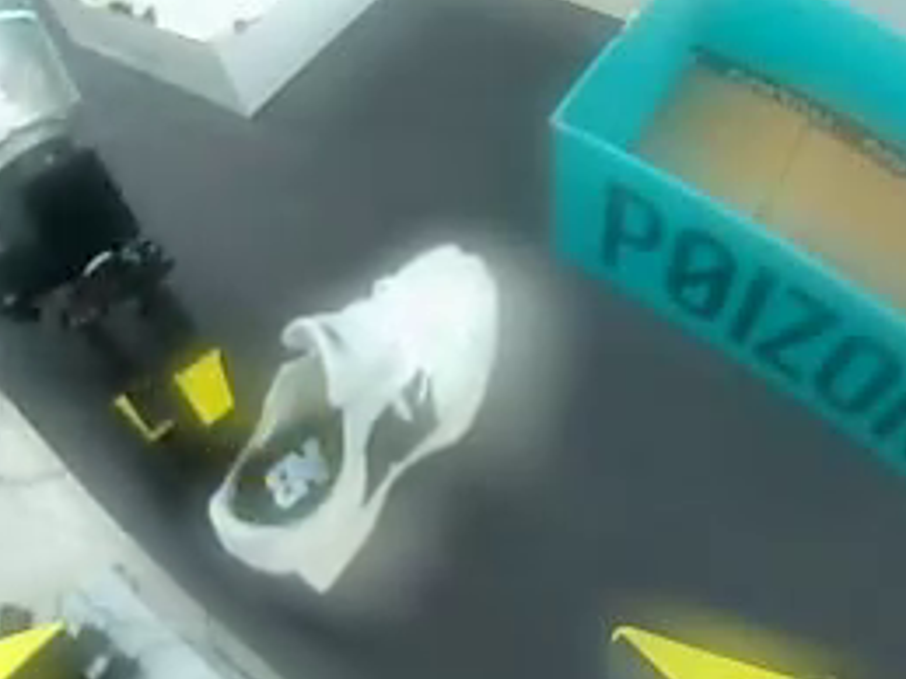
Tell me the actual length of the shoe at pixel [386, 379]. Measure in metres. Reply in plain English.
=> Along its longest axis, the shoe at pixel [386, 379] measures 0.267 metres.
